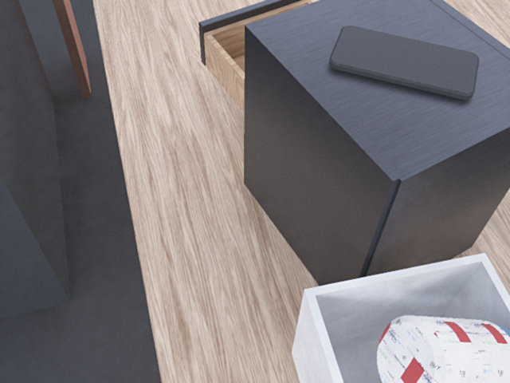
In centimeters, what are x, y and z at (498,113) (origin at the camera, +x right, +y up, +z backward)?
(24.1, 7.7, -53.3)

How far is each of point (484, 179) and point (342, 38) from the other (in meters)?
0.22

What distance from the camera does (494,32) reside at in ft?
3.58

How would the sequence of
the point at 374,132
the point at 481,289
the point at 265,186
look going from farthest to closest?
the point at 265,186, the point at 481,289, the point at 374,132

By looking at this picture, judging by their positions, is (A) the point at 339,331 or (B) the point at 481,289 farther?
(A) the point at 339,331

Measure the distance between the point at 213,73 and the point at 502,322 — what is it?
1.724ft

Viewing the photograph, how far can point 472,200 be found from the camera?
0.63 metres

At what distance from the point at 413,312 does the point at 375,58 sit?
0.977ft

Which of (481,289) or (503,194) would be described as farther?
(503,194)

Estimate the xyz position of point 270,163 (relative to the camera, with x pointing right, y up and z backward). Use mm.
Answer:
(21, 36, -711)

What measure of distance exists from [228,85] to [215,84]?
18.8 cm

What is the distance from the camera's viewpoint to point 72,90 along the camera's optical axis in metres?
1.90

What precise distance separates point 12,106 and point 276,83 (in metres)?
0.84

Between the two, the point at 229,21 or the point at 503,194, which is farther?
the point at 229,21

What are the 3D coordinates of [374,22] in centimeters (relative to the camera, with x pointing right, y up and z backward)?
(13.7, 19.4, -62.0)

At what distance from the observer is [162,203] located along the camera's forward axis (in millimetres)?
813

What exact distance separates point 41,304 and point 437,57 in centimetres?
117.1

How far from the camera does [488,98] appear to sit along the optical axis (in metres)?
0.55

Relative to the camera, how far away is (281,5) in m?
0.84

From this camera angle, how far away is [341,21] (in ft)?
2.03

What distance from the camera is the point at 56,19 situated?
2.15 m

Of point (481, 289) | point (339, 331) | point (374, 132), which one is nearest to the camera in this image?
point (374, 132)

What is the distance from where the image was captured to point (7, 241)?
1.14 meters
